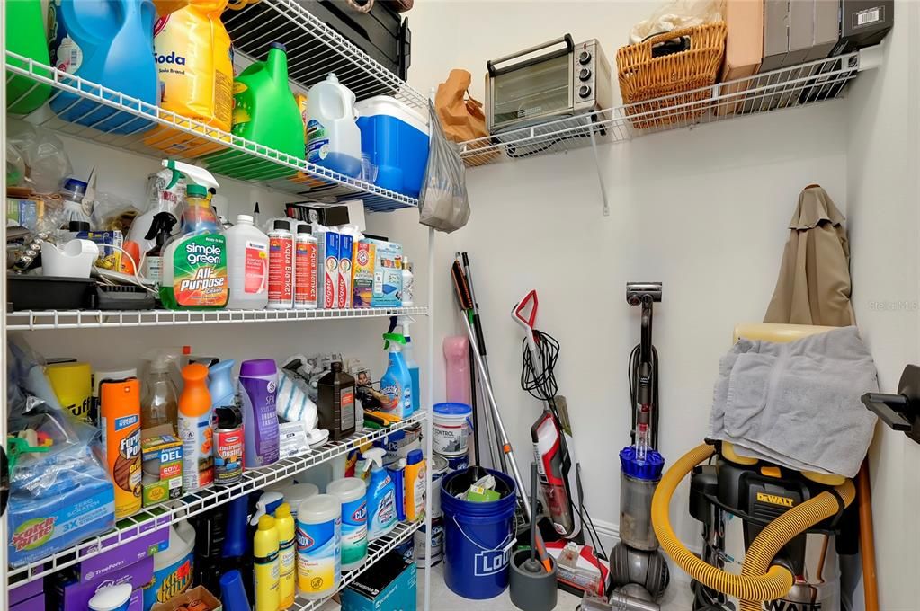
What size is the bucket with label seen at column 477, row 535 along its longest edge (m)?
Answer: 0.401 m
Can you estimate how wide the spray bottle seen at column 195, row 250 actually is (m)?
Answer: 0.104 m
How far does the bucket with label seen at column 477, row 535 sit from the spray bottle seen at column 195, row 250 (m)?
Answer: 1.162 m
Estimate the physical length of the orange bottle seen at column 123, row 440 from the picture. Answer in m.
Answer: 0.216 m
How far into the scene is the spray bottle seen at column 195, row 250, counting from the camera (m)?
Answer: 0.847 m
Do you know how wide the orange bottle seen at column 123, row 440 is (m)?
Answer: 0.059 m
